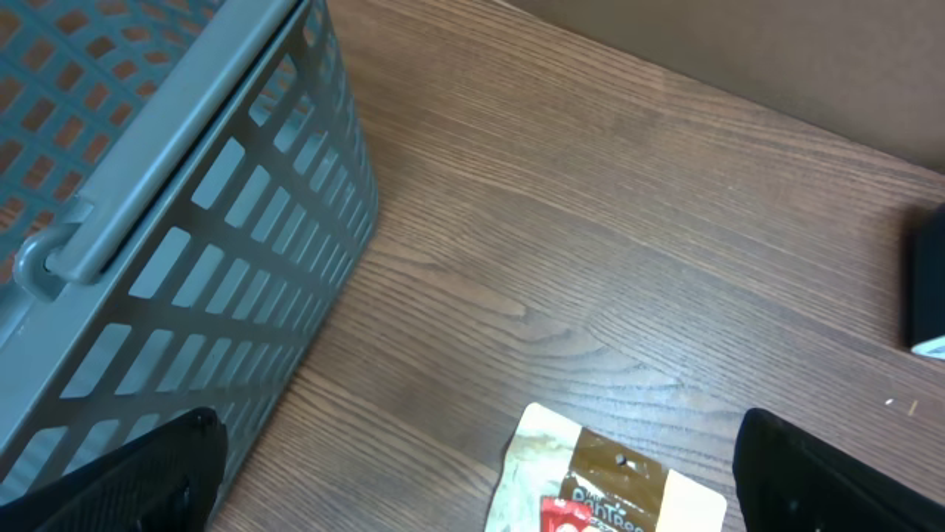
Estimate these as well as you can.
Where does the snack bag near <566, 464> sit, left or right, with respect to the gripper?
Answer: To center on the snack bag near <566, 464>, the arm must translate right.
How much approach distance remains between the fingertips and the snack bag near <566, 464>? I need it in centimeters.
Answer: The approach depth from the fingertips to the snack bag near <566, 464> is about 18.0 centimeters.
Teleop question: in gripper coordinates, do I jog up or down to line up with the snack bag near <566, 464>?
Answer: In the gripper's frame, the vertical direction toward the snack bag near <566, 464> is down.
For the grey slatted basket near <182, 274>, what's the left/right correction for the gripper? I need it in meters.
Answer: The sideways correction needed to align the end effector with the grey slatted basket near <182, 274> is 0.106 meters to the left.
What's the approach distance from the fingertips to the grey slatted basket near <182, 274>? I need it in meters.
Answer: The fingertips would draw level with the grey slatted basket near <182, 274> after a forward move of 0.085 meters.
